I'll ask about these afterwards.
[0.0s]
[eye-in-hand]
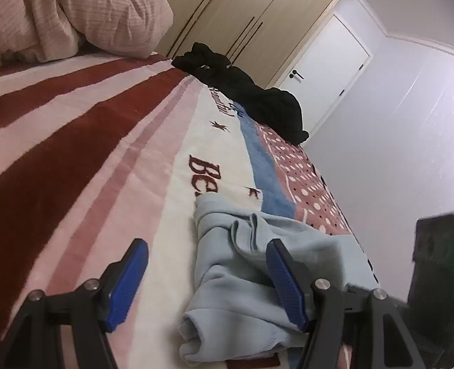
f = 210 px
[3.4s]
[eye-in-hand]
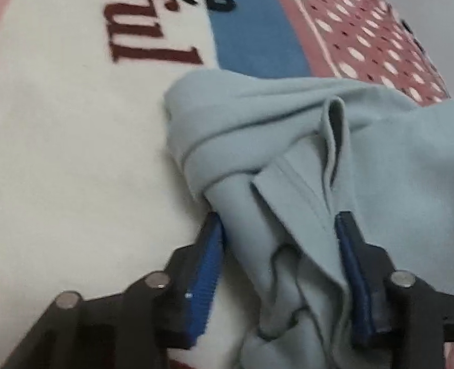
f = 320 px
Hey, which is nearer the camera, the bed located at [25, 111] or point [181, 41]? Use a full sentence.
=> Comparing how far the bed located at [25, 111] and point [181, 41] are from the camera, the nearer is the bed located at [25, 111].
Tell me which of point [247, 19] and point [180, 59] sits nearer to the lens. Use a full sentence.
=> Of point [247, 19] and point [180, 59], the camera is closer to point [180, 59].
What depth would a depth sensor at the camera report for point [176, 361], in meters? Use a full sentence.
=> From the look of it, point [176, 361] is 0.110 m from the camera.
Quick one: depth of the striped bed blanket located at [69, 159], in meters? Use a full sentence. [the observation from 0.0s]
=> The depth of the striped bed blanket located at [69, 159] is 0.167 m.
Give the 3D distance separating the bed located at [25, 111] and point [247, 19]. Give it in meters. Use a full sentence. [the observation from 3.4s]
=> Taking depth into account, the bed located at [25, 111] and point [247, 19] are 0.177 m apart.
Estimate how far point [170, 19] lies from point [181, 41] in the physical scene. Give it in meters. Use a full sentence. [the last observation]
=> A string stretched from point [181, 41] to point [170, 19] would measure 0.023 m.
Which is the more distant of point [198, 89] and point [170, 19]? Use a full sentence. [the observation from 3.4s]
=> For point [198, 89] versus point [170, 19], the deeper object is point [170, 19].
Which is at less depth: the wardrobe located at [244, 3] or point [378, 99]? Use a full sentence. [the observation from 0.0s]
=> The wardrobe located at [244, 3] and point [378, 99] differ in depth, and the closer of them is the wardrobe located at [244, 3].
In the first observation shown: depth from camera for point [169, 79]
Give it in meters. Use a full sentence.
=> The distance from the camera to point [169, 79] is 0.586 m.
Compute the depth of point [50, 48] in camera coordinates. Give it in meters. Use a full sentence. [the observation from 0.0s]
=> Seen from the camera, point [50, 48] lies at a depth of 0.252 m.
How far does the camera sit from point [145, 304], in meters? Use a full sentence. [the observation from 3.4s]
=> Point [145, 304] sits 0.075 m from the camera.
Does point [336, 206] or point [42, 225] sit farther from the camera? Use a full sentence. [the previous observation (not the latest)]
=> Of point [336, 206] and point [42, 225], the one farther from the camera is point [336, 206].
